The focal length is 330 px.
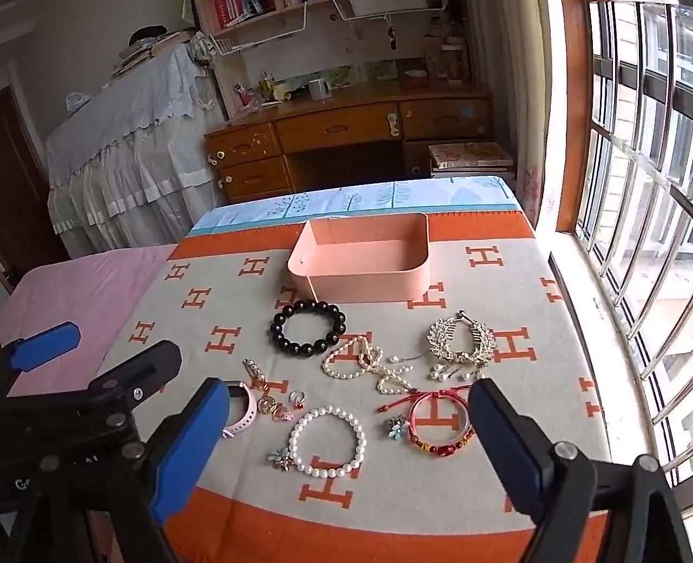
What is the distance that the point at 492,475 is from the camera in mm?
219

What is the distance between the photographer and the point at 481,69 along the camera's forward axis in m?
1.035

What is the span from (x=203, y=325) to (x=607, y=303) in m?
0.952

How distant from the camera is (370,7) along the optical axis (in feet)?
3.217

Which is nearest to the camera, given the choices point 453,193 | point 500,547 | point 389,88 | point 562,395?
point 500,547

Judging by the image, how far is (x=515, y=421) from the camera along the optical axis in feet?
0.265

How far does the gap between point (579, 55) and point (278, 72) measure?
1434 mm

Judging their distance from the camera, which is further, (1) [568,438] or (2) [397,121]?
(2) [397,121]

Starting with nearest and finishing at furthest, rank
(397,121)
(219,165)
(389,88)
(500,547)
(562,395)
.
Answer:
(500,547) → (562,395) → (397,121) → (389,88) → (219,165)

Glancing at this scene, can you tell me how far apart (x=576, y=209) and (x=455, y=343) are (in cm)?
89.8

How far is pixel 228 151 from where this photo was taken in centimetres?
129.7

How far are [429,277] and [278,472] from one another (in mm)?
272

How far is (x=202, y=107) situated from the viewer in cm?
131.3

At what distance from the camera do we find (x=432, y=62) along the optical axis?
1239mm

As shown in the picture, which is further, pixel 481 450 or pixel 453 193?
pixel 453 193

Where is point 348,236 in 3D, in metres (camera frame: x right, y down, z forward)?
(0.002, -0.067, 0.493)

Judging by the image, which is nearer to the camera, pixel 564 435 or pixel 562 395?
pixel 564 435

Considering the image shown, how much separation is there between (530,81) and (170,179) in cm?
145.3

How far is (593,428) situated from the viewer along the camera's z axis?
0.708ft

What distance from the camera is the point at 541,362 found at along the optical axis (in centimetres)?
28.5

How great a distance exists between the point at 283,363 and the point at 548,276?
341mm

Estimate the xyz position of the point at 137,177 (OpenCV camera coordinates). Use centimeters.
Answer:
(-103.7, -52.4, 134.5)

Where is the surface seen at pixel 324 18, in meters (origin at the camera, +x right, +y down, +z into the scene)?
(-0.110, -1.316, 1.261)
